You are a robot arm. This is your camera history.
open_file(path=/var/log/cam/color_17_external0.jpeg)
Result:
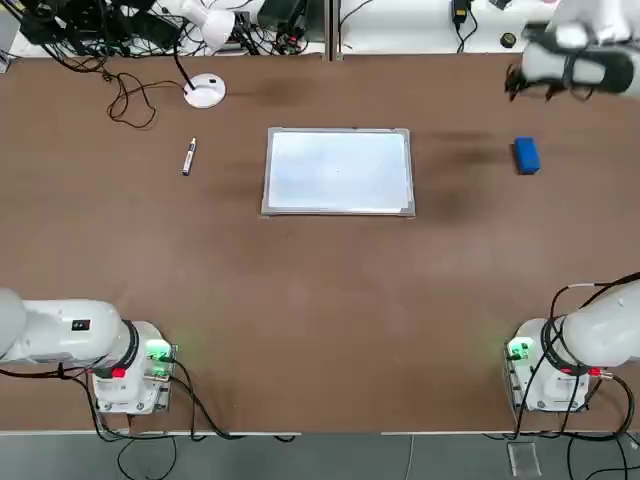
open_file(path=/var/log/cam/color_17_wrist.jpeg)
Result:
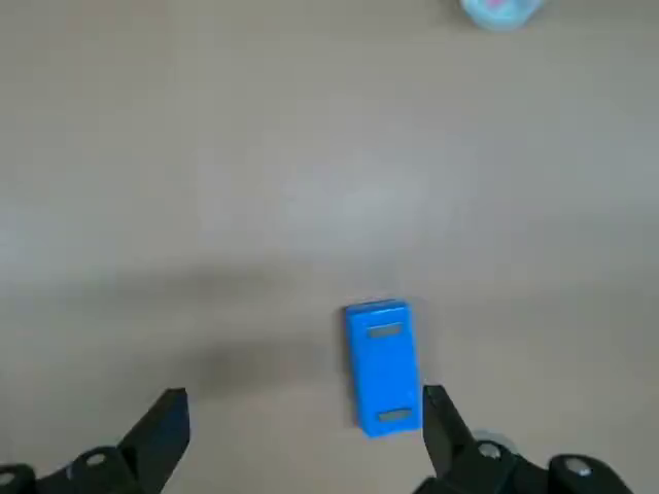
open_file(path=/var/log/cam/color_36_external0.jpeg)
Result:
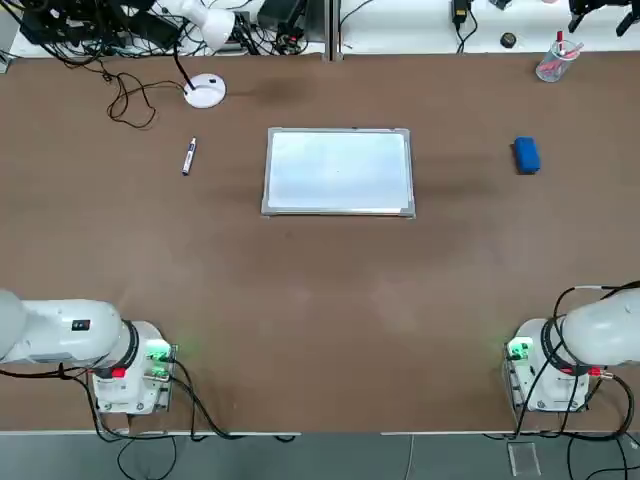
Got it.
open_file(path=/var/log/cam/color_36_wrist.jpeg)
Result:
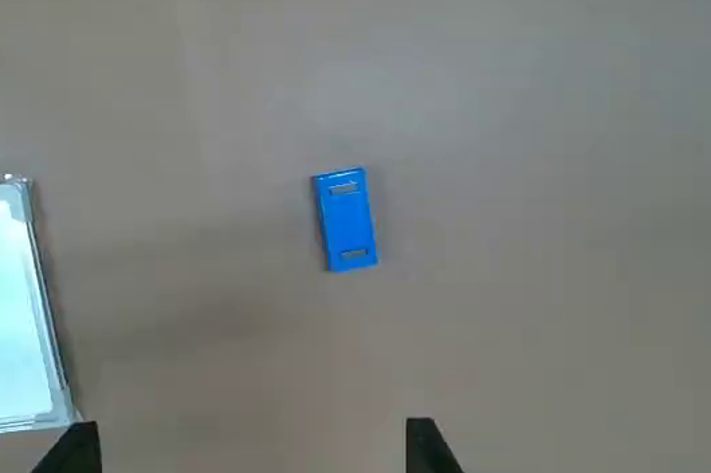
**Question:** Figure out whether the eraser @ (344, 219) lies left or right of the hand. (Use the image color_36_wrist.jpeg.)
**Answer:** Right for the eraser @ (344, 219).

